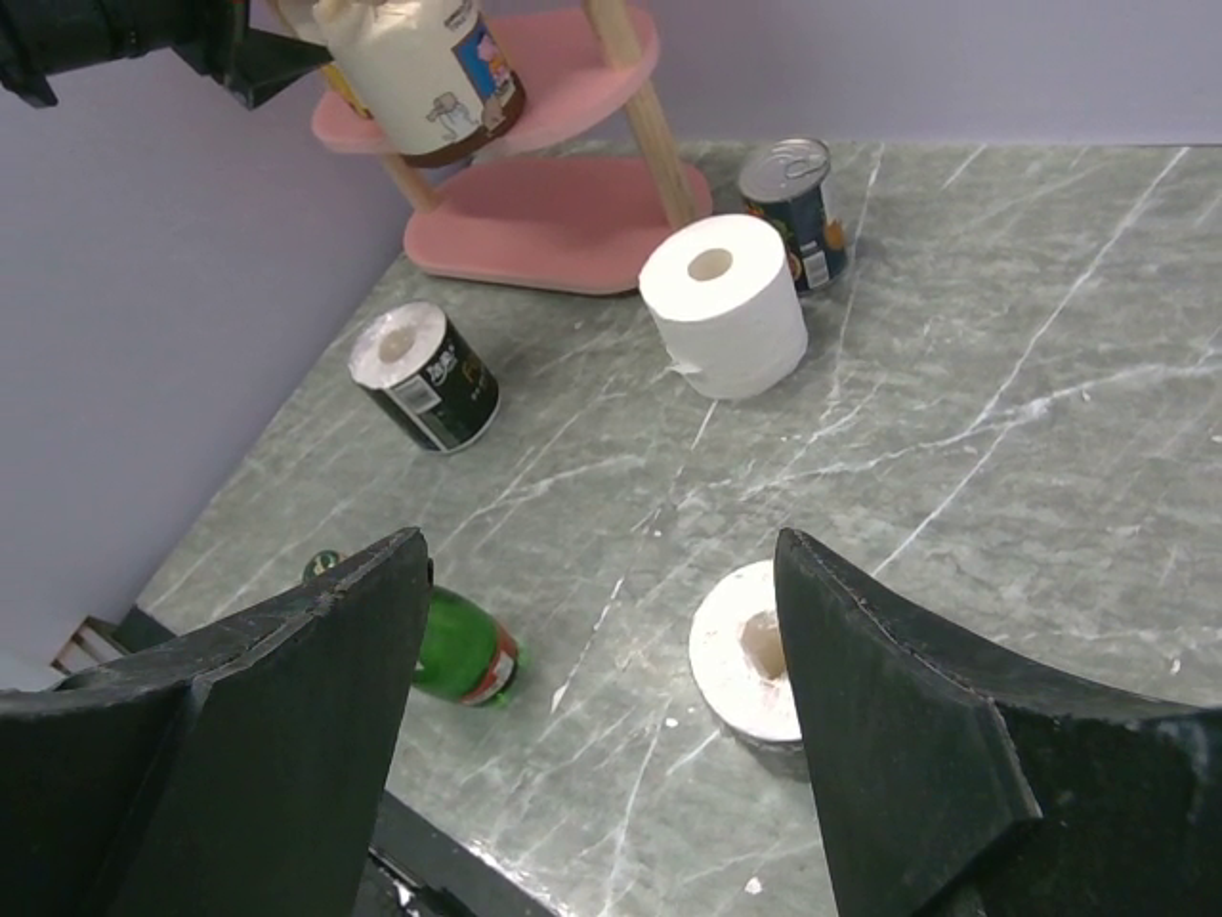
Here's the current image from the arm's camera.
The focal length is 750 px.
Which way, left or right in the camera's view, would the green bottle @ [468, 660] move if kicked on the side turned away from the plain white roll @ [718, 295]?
right
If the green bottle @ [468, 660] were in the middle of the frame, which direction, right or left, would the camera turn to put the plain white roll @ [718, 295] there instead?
right
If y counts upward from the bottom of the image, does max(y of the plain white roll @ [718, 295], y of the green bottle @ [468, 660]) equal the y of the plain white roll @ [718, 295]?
yes
